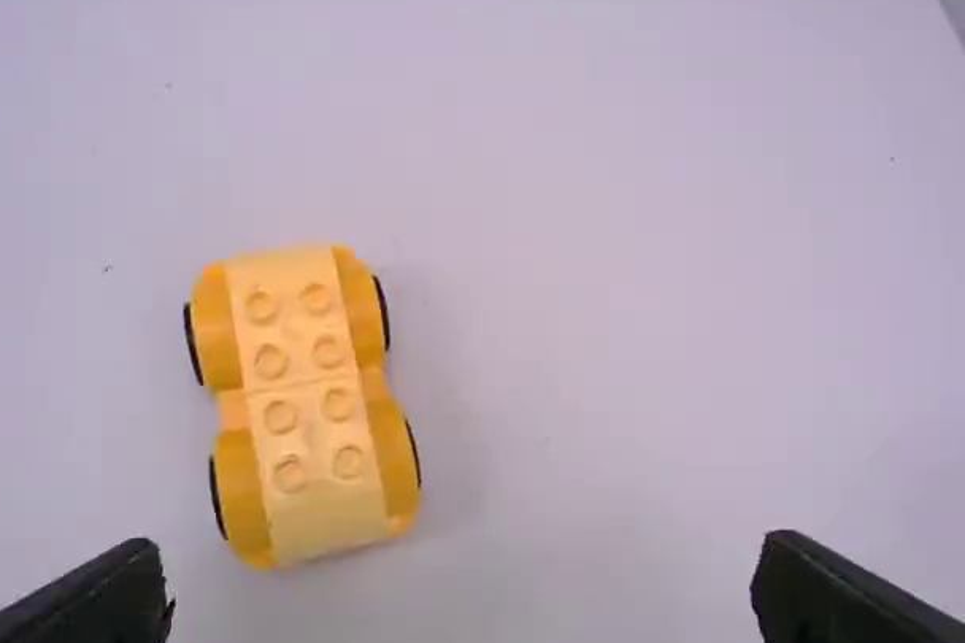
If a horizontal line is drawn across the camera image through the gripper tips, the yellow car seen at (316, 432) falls above it.
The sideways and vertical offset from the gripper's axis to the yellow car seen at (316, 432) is 40 mm to the left and 24 mm down.
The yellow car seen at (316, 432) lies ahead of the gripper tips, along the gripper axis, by 72 mm.
